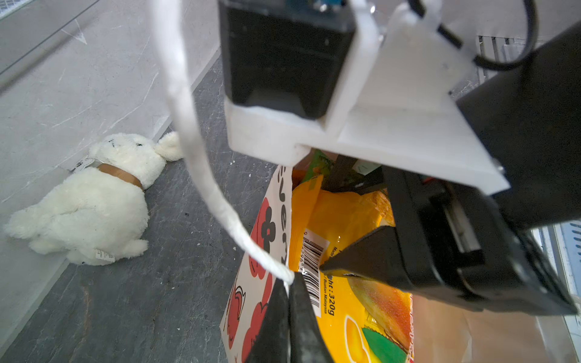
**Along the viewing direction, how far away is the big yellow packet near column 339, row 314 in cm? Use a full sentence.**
The image puts the big yellow packet near column 339, row 314 at a depth of 13.5cm.

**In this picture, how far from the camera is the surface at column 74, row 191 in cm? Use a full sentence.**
The surface at column 74, row 191 lies at roughly 32.1cm from the camera.

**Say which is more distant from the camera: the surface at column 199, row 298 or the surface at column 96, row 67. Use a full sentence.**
Of the surface at column 199, row 298 and the surface at column 96, row 67, the more distant from the viewpoint is the surface at column 96, row 67.

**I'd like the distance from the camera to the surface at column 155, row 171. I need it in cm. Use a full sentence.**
The depth of the surface at column 155, row 171 is 41.5cm.

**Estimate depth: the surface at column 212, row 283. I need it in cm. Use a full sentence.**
The depth of the surface at column 212, row 283 is 34.1cm.

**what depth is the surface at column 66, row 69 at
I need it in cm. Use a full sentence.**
The distance from the camera to the surface at column 66, row 69 comes out to 34.5cm.

